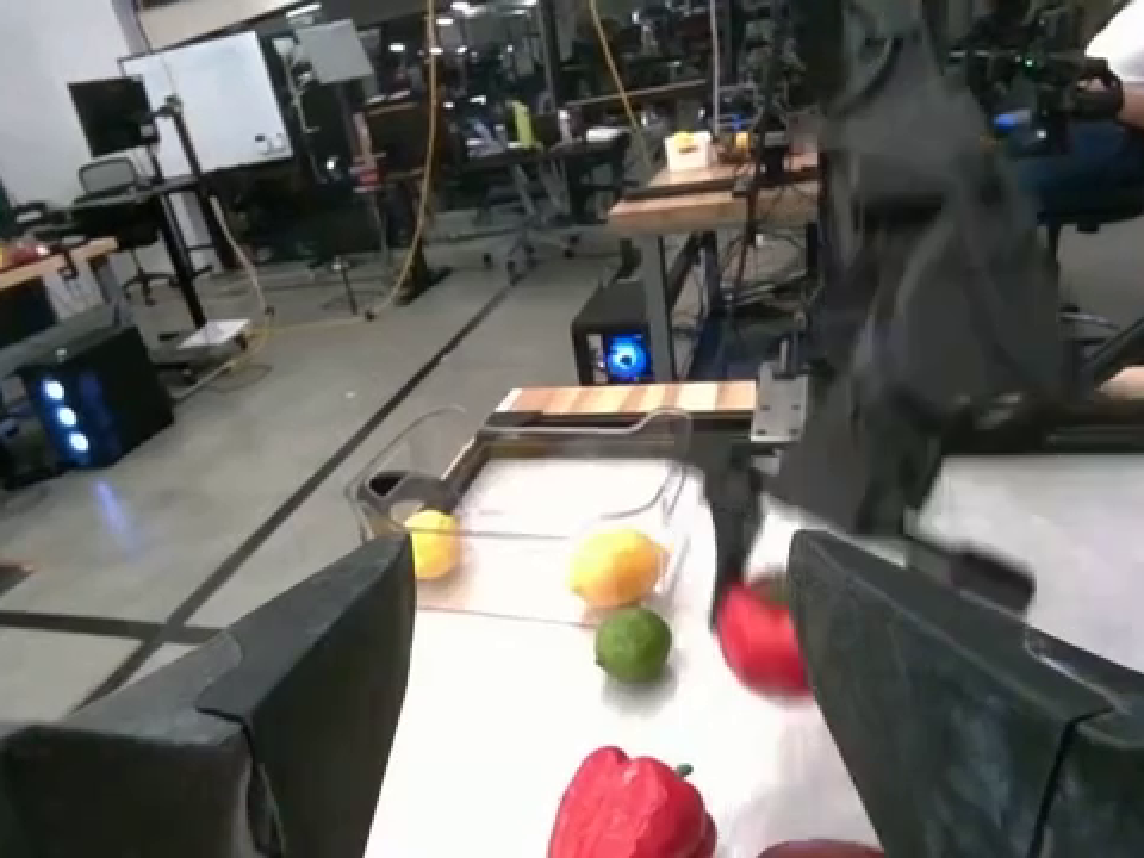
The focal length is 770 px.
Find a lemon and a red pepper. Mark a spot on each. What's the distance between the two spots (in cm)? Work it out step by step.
Lemon: at (620, 558), depth ≈ 56.7 cm
Red pepper: at (630, 806), depth ≈ 36.6 cm
Offset across the image ≈ 8.9 cm
Depth offset = 56.7 - 36.6 = 20.1 cm
Distance = √(offset across the image² + depth offset²) = √(8.9² + 20.1²) = 22.0 cm
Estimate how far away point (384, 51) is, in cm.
445.4
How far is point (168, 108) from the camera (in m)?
3.63
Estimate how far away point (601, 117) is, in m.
4.17
